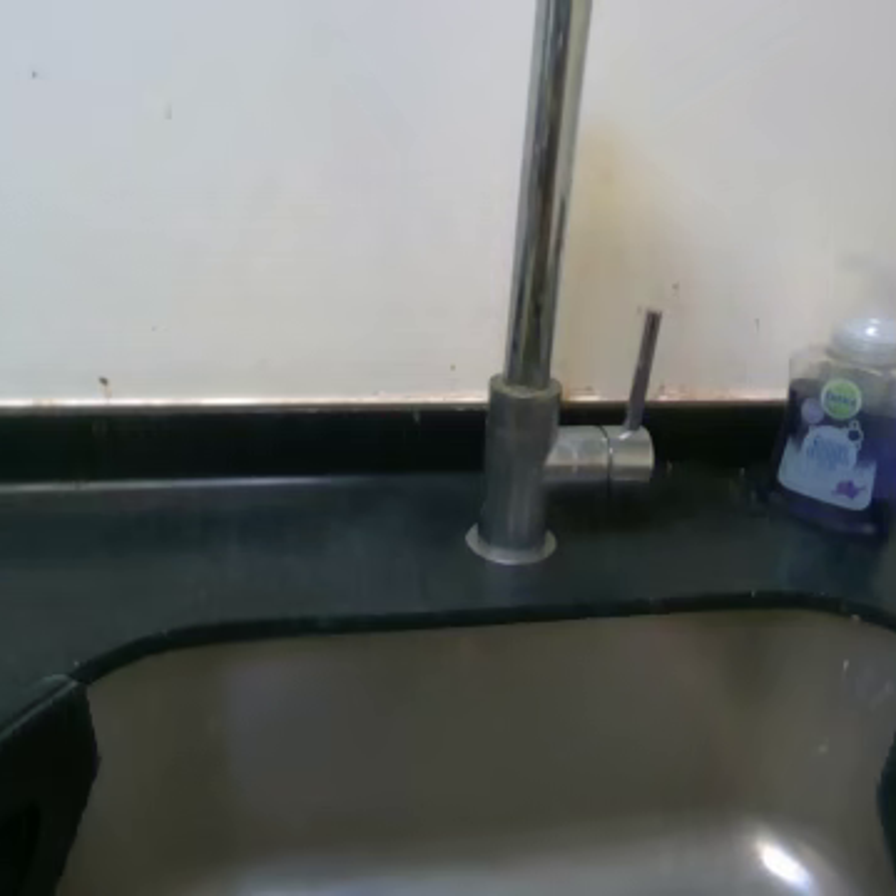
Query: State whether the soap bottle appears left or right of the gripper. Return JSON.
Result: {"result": "right"}
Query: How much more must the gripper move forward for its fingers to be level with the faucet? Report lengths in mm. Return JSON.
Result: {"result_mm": 298}
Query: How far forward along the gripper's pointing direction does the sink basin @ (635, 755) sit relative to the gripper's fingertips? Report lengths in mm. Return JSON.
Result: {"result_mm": 231}
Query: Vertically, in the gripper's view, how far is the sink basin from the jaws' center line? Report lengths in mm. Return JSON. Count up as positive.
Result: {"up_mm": -268}
